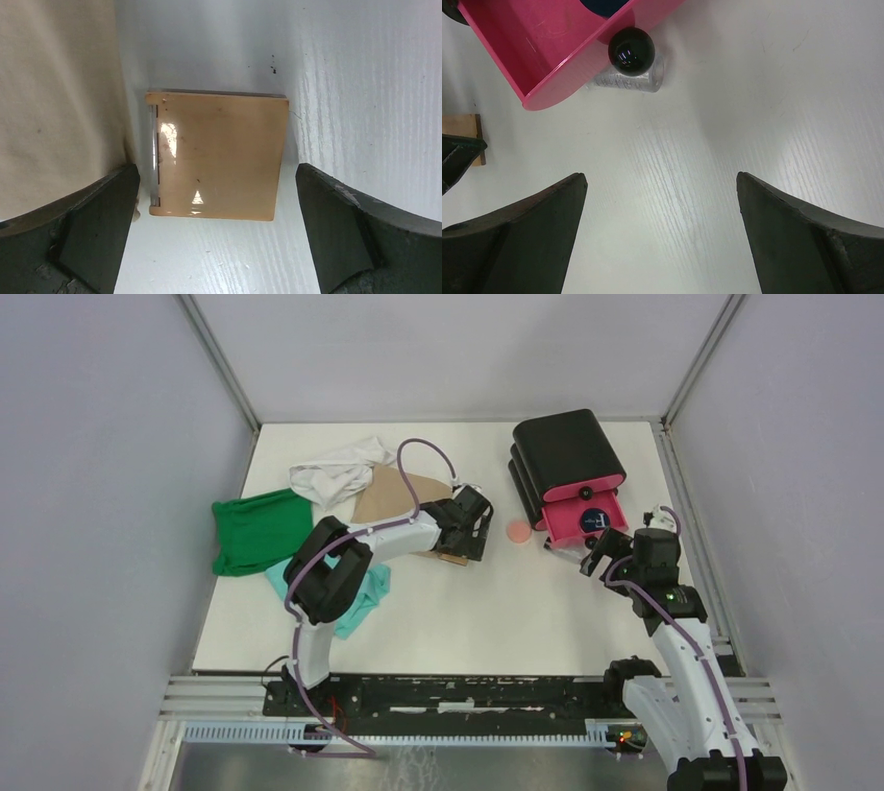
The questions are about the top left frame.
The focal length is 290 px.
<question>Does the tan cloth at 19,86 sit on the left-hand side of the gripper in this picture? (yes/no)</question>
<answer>Yes.</answer>
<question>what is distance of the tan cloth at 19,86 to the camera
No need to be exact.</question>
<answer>0.12 meters.</answer>
